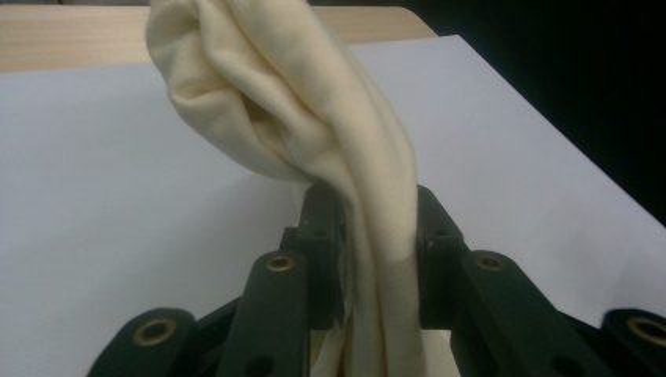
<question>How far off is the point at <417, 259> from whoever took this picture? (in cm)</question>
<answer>8.5 centimetres.</answer>
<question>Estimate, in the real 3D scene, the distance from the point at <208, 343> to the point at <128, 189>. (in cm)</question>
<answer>16.3 centimetres.</answer>
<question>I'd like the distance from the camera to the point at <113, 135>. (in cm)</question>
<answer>20.8 centimetres.</answer>
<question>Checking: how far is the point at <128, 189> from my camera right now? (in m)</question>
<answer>0.194 metres.</answer>
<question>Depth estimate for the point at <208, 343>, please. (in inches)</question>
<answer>2.5 inches.</answer>
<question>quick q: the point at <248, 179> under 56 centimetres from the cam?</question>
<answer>Yes.</answer>
